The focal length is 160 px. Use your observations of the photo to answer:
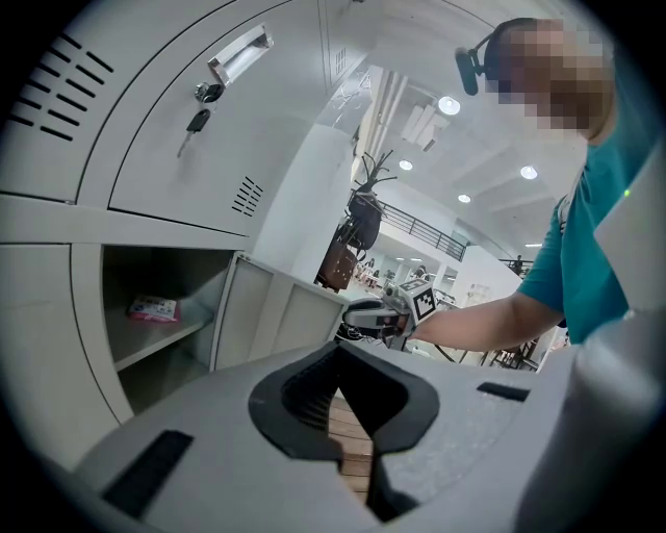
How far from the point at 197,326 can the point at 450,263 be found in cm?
705.9

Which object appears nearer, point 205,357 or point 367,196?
point 205,357

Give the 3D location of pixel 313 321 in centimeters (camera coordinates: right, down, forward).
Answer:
(-4.1, 12.3, 31.6)

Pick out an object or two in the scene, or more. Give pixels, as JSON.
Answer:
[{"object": "pink packet", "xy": [152, 308]}]

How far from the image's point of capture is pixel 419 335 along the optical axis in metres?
0.31

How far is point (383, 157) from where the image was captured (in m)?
1.22

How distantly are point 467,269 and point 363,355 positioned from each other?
6906 millimetres

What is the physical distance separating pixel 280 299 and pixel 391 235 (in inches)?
232.24

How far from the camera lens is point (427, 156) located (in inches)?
145.33

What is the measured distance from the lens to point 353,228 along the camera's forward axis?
120.1cm

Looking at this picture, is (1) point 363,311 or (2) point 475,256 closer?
(1) point 363,311

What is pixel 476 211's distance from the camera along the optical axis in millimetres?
4455

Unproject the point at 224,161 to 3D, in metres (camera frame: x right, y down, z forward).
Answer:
(-0.150, -0.138, 0.168)

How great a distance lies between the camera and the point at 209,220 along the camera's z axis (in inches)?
7.55

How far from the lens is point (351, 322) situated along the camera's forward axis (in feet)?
0.94

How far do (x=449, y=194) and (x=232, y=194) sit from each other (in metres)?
6.48

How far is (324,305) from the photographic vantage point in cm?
31.2

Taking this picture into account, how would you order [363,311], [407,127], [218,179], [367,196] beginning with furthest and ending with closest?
[407,127] → [367,196] → [363,311] → [218,179]
